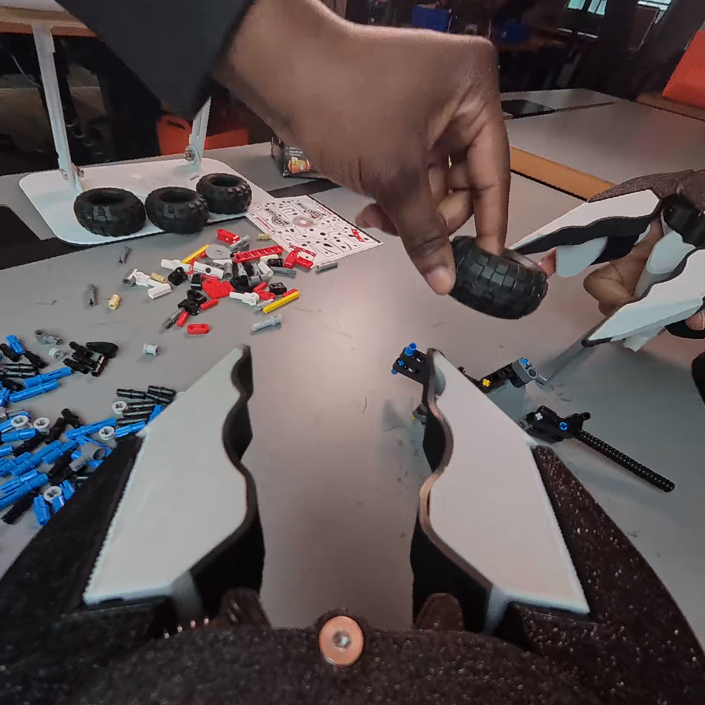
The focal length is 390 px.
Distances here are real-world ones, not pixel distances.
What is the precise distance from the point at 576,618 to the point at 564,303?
1.325 feet

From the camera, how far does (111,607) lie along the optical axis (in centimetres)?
5.4

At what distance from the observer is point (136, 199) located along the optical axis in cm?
36.3

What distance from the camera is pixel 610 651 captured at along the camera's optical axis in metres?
0.051

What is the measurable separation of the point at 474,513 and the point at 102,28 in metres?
0.205

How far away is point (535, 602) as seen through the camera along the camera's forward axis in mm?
58

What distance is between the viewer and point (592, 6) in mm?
4039

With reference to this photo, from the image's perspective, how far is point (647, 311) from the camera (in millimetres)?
234

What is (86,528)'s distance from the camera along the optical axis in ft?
0.216

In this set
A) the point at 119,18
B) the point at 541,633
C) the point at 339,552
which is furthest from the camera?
the point at 339,552

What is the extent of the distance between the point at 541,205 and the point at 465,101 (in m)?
0.509

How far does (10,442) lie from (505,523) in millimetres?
246

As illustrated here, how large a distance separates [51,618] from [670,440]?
1.172 feet

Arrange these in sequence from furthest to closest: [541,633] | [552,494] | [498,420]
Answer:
1. [498,420]
2. [552,494]
3. [541,633]

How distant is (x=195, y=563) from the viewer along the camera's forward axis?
0.199 ft

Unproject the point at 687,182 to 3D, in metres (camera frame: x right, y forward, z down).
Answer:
(0.223, 0.280, -0.110)

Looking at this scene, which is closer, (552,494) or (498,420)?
(552,494)

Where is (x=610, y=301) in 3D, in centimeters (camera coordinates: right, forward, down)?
(19.5, 30.5, -3.5)

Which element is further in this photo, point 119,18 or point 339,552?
point 339,552

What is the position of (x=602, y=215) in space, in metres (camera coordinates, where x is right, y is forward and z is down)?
(0.170, 0.282, -0.090)

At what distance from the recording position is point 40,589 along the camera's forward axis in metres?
0.056

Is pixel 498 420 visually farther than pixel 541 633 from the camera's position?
Yes

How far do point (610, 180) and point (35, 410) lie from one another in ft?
2.581
